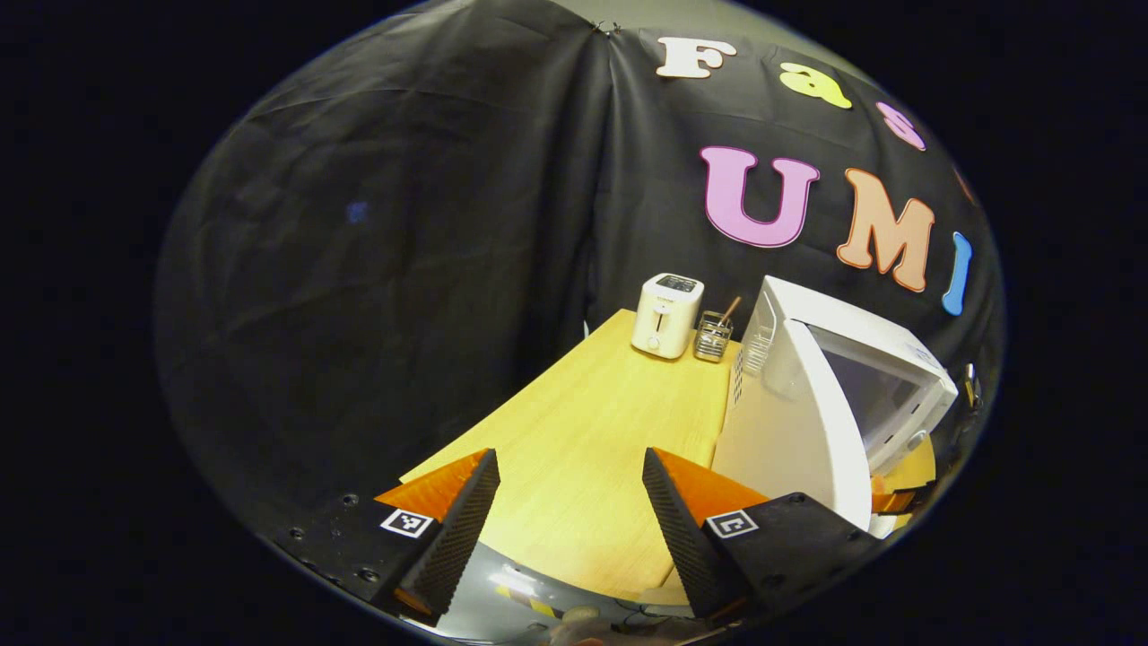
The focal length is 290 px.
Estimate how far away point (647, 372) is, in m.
0.552
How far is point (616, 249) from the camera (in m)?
0.807
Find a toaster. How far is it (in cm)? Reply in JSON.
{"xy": [665, 314], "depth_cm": 55.9}
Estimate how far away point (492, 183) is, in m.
0.465
